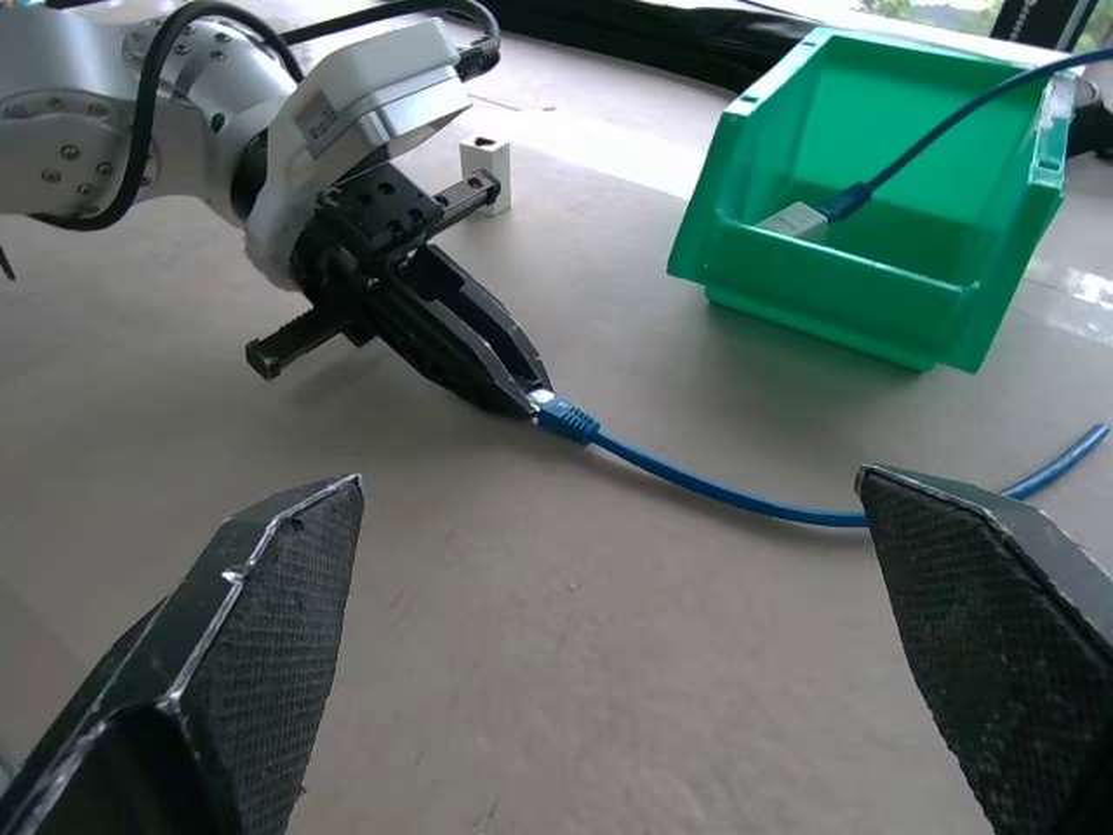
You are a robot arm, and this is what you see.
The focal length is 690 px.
1. Hey, how wide's the teal bin?
roughly 12.1 cm
2. Pick the farther one: the white block @ column 480, row 152 or the teal bin.
the white block
